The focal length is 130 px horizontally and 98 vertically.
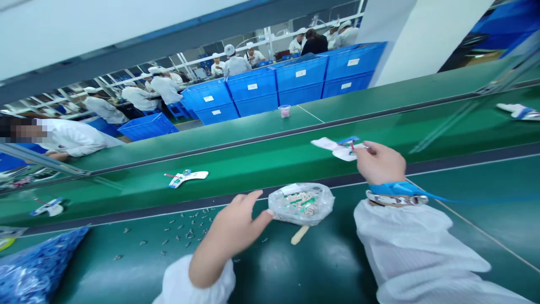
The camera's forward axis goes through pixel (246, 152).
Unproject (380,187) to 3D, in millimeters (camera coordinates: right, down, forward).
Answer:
(217, 76, 215)

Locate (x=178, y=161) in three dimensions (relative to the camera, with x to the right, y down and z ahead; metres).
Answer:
(-0.372, 0.069, 0.731)

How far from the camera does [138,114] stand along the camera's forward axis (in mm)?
5873

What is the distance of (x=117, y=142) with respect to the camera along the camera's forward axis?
4.177 ft

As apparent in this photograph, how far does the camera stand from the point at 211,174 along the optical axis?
536mm

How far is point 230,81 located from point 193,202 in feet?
5.234

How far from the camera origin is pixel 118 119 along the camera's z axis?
3822 millimetres

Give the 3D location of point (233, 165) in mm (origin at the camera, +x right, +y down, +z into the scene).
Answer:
(-54, 72, 544)

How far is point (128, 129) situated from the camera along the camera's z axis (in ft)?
6.083

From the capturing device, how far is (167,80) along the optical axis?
2.880 m

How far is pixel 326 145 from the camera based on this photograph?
40.5cm

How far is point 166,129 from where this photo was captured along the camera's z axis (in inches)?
83.36

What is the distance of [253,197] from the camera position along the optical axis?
0.803 feet

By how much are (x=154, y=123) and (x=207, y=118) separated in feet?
2.569
